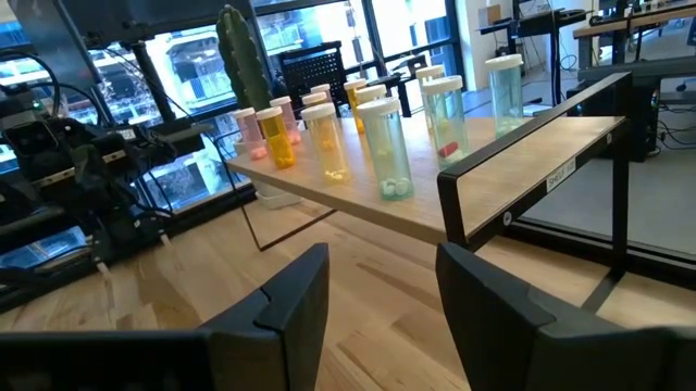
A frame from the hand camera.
Does the point at (67, 123) appear closer to the camera than the point at (486, 142) in this picture?
=> nope
Kindly provide the distance between the point at (126, 194) and the point at (486, 142). Report lengths in centimetres.
=> 61.7
The point at (650, 224) is how far from the point at (535, 366)? Report lengths in centimetres.
=> 216.0
is the point at (535, 366) more distant from the lens than the point at (290, 237)
=> nope
